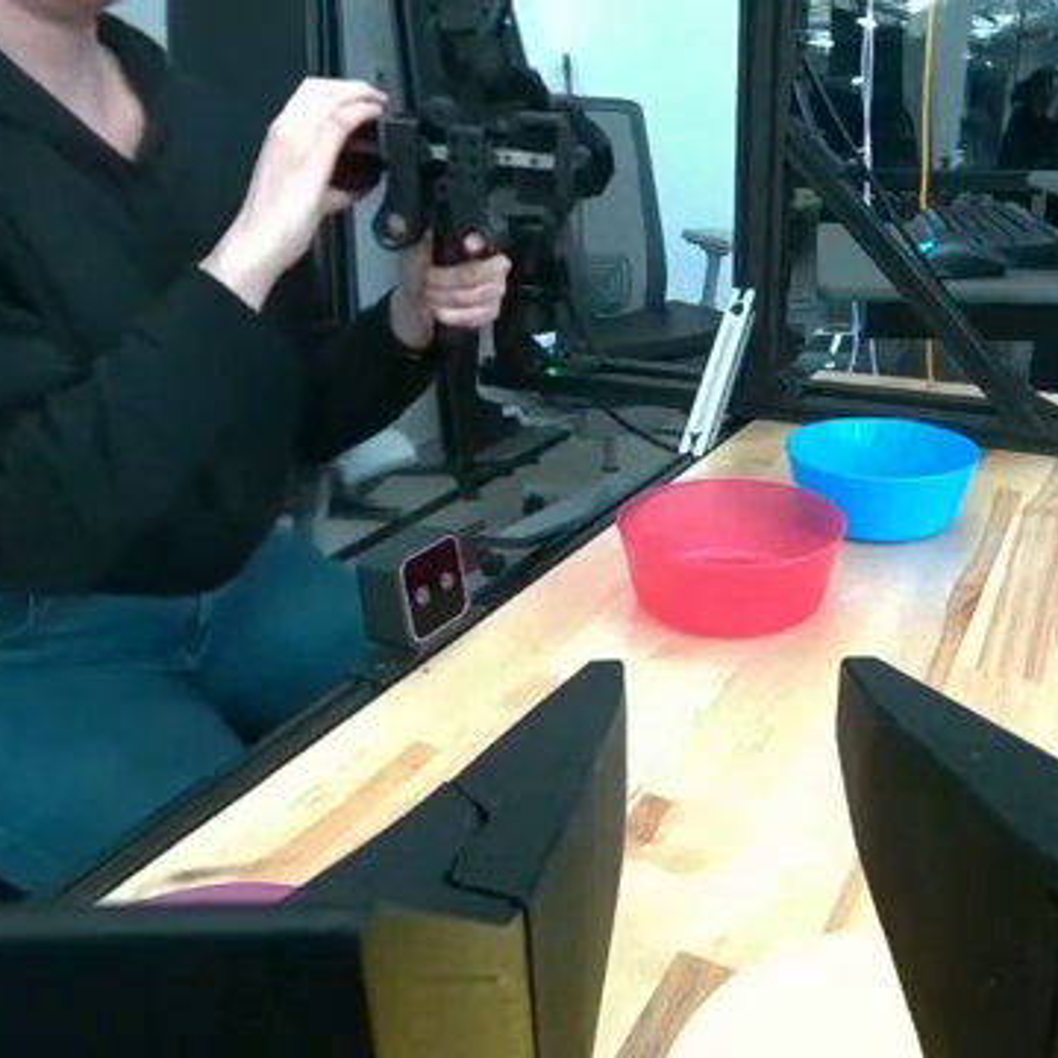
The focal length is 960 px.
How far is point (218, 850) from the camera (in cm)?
34.3
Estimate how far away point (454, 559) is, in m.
0.470
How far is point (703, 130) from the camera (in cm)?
268.6
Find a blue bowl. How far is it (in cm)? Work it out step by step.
Location: (889, 483)
Edge pixels: (794, 480), (971, 480)
Apparent size = 971 - 794 = 177 px
True size: about 10.3 cm
Distance from the camera = focal length * true size / apparent size = 960 * 10.3 / 177 = 55.9 cm
